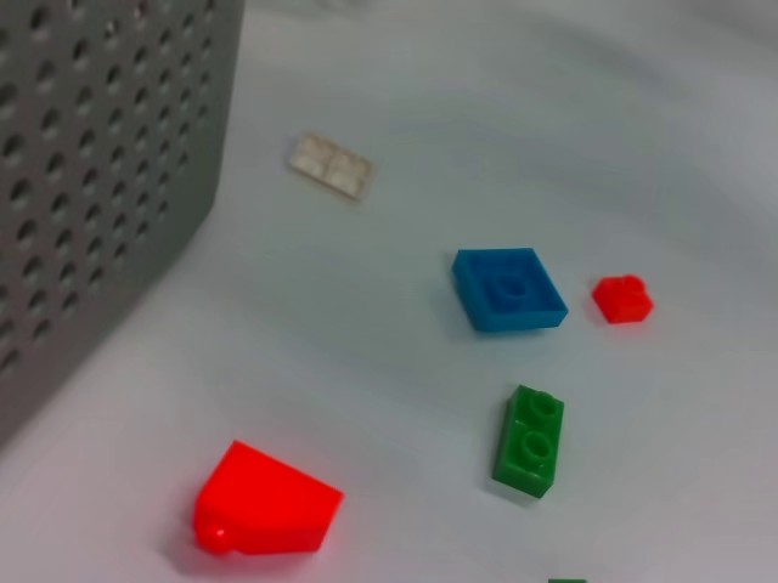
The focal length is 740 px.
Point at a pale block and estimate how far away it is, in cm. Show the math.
Position in the image: (330, 165)
Edges: (294, 145), (367, 183)
Apparent span = √((367 − 294)² + (183 − 145)²) = 82 px
True span ≈ 3.3 cm
Depth = focal length × true span ÷ apparent span = 740 × 3.3 ÷ 82 = 29.8 cm
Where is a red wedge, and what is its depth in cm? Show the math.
Position in the image: (266, 501)
Edges: (203, 486), (321, 545)
Apparent span = √((321 − 203)² + (545 − 486)²) = 132 px
True span ≈ 3.3 cm
Depth = focal length × true span ÷ apparent span = 740 × 3.3 ÷ 132 = 18.5 cm
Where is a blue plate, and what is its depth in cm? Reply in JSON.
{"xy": [508, 288], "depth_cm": 26.5}
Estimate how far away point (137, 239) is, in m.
0.200
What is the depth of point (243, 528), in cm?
17.7
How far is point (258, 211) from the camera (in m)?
0.270
